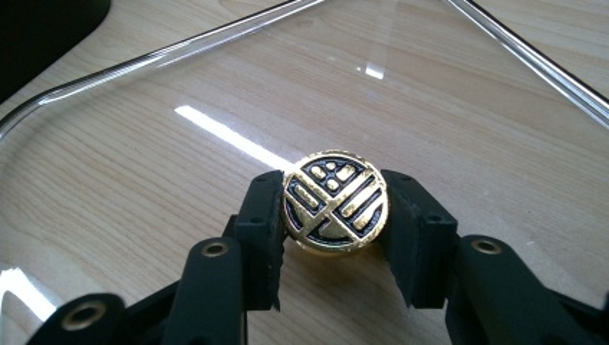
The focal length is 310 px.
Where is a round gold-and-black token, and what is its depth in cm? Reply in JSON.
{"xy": [335, 206], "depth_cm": 8.7}
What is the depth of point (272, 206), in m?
0.078
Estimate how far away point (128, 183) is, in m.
0.136
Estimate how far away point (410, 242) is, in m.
0.074
